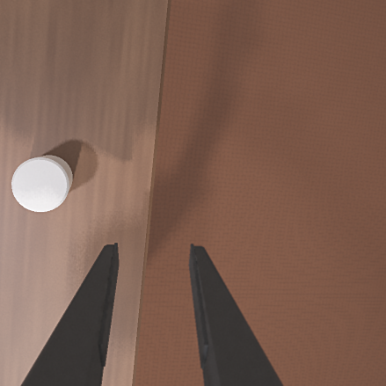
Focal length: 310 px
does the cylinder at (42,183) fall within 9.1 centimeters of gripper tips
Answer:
Yes.
